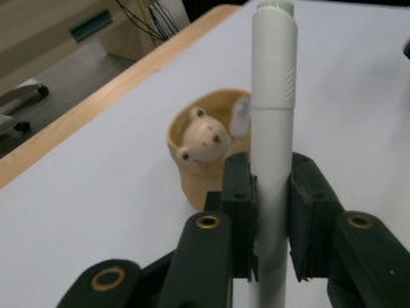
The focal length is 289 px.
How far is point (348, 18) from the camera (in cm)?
44.5
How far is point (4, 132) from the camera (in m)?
1.44
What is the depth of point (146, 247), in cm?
24.3
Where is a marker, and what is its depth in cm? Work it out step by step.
Position in the image: (270, 154)
Endpoints: (249, 159), (290, 160)
Size in the image = √((290 - 249)² + (160 - 159)²) = 41 px
Actual size ≈ 1.3 cm
Distance from the camera = focal length · actual size / size in the image = 289 · 1.3 / 41 = 9.2 cm
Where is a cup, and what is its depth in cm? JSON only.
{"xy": [211, 156], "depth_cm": 17.7}
